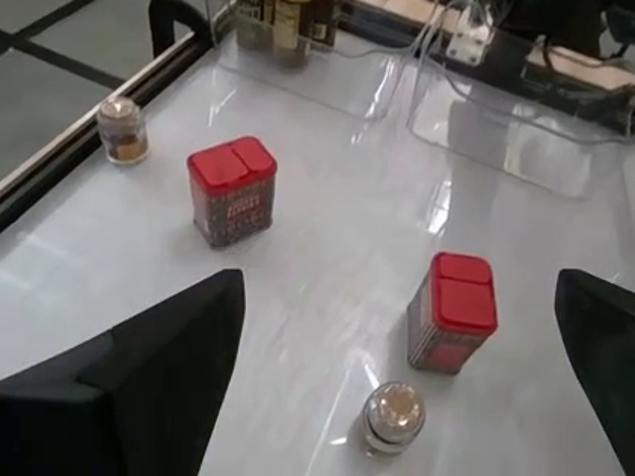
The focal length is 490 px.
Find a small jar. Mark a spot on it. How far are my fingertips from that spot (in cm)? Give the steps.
Where the fingertips would meet: pixel (405, 294), depth ≈ 11.0 cm
Small jar: pixel (121, 122), depth ≈ 45.0 cm
Ahead = object depth − fingertip depth = 45.0 − 11.0 = 34.0 cm
Right of the fingertips ≈ -23.1 cm
Down from the fingertips ≈ -9.9 cm
Distance = √(ahead² + right² + down²) = √(34.0² + (-23.1)² + (-9.9)²) = 42.3 cm
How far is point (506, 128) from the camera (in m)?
0.626
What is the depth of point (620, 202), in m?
0.577
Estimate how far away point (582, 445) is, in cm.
38.5
